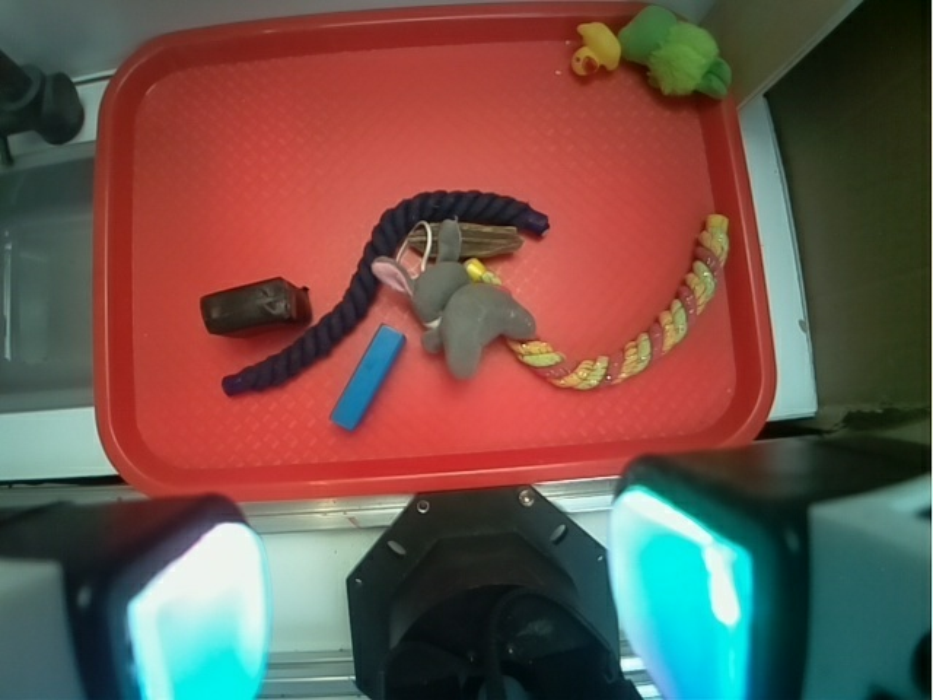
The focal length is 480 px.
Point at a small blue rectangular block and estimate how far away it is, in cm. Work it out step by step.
Position in the image: (387, 343)
Endpoints: (341, 425), (395, 329)
Span in pixels = sqrt((395 - 341)^2 + (425 - 329)^2) = 110 px
Real span ≈ 6.3 cm
Distance = focal length * real span / span in pixels = 480 * 6.3 / 110 = 27.5 cm
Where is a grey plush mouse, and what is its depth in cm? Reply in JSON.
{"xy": [464, 314], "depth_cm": 25.1}
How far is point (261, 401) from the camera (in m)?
0.292
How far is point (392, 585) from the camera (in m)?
0.265
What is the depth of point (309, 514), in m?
0.293
